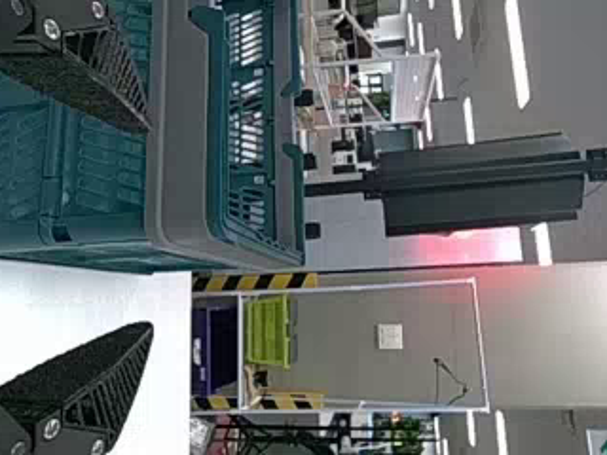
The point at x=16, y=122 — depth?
From the viewpoint of this photo, the point at x=16, y=122 is 34.1 cm away.
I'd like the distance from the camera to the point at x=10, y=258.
Relative to the camera, the point at x=10, y=258 sits at a depth of 39.3 cm.
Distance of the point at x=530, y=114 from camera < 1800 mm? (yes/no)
no
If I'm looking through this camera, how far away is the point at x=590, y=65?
In this image, the depth of the point at x=590, y=65 is roughly 301.8 cm.
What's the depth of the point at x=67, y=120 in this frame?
In camera coordinates, the point at x=67, y=120 has a depth of 32.4 cm.
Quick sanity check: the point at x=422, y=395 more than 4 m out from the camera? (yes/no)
no
